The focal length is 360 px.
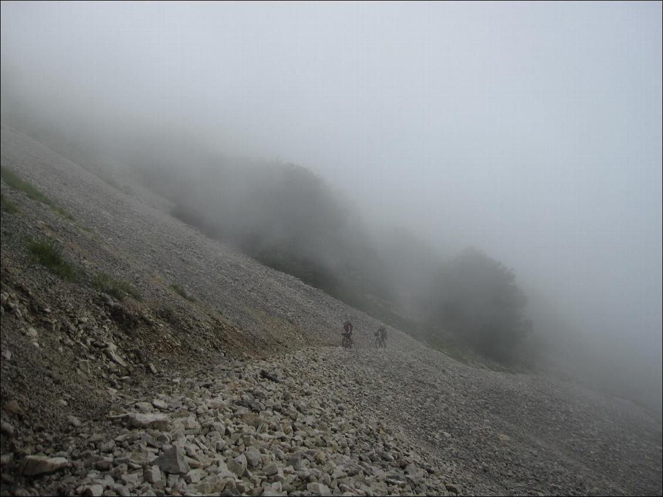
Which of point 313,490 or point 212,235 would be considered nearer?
point 313,490

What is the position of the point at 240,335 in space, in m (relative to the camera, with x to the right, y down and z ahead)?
(-3.79, 3.63, 15.07)

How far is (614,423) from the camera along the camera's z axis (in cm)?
3522

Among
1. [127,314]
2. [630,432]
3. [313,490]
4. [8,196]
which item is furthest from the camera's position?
[630,432]

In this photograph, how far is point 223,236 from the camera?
4709 centimetres

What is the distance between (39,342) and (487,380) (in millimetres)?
30799

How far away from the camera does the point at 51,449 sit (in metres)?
5.93

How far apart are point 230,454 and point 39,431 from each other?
328cm

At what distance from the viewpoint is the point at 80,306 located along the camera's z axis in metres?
9.73

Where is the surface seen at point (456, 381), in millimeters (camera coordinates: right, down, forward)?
(8544, 9127, 24688)

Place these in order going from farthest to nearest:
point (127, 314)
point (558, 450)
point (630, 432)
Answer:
1. point (630, 432)
2. point (558, 450)
3. point (127, 314)

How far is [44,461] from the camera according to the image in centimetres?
548

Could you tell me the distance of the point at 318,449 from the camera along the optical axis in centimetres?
849

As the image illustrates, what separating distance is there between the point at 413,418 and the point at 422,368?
9.71 m

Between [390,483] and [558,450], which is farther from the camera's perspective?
[558,450]

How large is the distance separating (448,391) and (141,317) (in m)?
17.2

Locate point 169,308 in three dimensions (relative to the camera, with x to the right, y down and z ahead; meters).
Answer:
(-5.76, 2.15, 12.84)

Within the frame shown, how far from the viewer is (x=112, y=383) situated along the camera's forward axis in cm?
833

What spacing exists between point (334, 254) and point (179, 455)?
5183cm

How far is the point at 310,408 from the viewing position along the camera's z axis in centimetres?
1073

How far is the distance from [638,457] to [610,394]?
45.1m

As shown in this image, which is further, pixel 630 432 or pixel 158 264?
pixel 630 432

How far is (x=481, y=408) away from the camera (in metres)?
20.9
